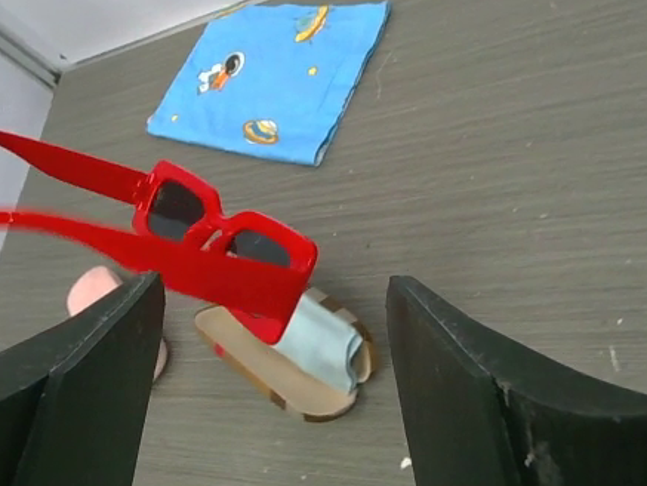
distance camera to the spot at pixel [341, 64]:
58.9 cm
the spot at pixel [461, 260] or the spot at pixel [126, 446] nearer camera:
the spot at pixel [126, 446]
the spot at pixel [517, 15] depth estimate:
52.0 cm
